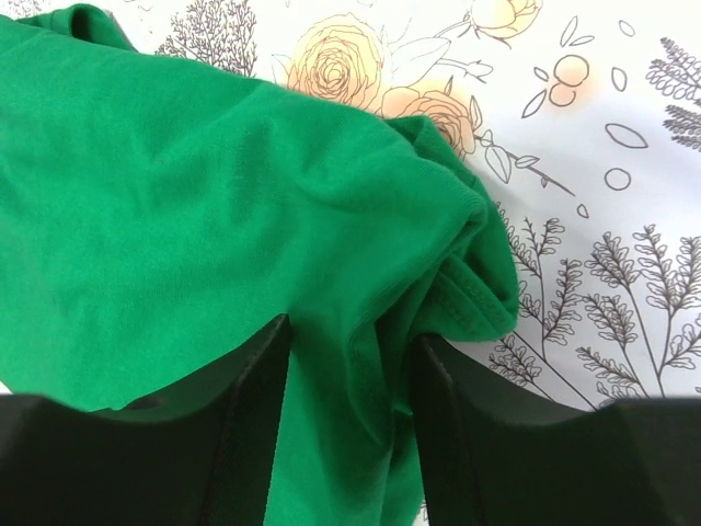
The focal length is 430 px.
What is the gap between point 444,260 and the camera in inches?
4.67

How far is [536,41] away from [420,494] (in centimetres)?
15.1

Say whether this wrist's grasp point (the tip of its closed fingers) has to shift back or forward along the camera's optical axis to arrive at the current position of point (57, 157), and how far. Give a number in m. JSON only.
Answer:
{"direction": "forward", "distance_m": 0.024}

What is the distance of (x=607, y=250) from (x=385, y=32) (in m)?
0.10

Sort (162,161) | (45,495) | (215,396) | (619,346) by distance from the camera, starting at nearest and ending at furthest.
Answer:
(45,495) < (215,396) < (619,346) < (162,161)

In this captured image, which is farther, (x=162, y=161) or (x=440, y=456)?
(x=162, y=161)

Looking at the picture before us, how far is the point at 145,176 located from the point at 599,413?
0.16 meters

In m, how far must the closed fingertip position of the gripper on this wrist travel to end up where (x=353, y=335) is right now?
0.03

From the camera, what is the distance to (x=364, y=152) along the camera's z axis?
4.82 inches

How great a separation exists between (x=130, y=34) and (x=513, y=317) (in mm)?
197

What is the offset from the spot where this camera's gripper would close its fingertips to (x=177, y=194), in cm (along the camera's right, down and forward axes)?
(-6.0, -4.5, 0.4)

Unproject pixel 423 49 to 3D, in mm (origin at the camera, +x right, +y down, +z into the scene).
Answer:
(23, -68, 134)

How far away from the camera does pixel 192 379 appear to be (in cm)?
8.9

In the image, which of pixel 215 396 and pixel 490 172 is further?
pixel 490 172

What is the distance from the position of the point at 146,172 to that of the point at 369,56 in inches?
3.48

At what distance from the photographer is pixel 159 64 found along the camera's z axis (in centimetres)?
15.4

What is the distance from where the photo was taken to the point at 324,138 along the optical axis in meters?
0.13

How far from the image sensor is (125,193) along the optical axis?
164 millimetres

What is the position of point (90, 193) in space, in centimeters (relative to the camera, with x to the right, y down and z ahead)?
(-10.6, -3.0, 17.3)

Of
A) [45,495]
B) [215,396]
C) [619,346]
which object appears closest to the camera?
[45,495]

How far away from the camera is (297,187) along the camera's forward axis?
132 mm

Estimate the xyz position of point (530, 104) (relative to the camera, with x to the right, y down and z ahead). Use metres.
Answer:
(0.052, -0.047, 0.123)

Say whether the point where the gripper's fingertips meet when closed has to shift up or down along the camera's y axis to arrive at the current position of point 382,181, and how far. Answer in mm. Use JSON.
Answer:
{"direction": "up", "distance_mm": 43}

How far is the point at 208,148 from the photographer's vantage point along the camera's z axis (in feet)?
0.46

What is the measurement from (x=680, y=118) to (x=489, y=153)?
4.8cm

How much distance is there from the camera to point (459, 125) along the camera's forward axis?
0.13 m
